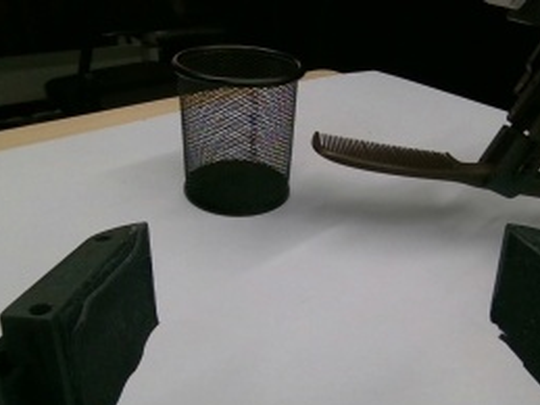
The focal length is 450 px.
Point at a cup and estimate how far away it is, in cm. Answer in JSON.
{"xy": [224, 178], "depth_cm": 31.6}
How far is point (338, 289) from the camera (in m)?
0.276
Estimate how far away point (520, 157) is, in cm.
29.5
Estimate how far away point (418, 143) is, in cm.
47.4
